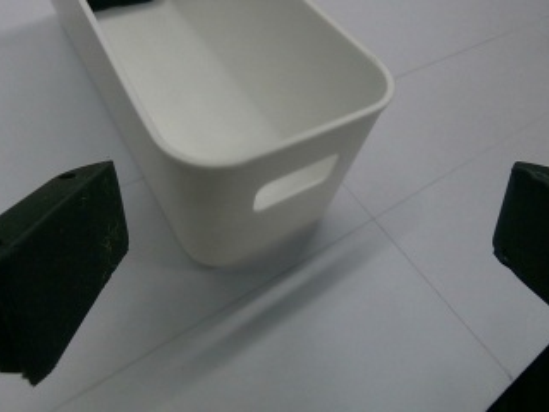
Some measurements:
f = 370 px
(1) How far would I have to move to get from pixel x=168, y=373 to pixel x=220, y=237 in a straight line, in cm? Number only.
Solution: 7
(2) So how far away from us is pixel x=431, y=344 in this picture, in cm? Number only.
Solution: 19
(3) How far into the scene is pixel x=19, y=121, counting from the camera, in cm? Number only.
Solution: 23
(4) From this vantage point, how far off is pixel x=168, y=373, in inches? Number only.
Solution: 7
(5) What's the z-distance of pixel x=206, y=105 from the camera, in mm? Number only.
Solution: 258
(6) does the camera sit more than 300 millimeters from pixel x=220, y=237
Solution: no
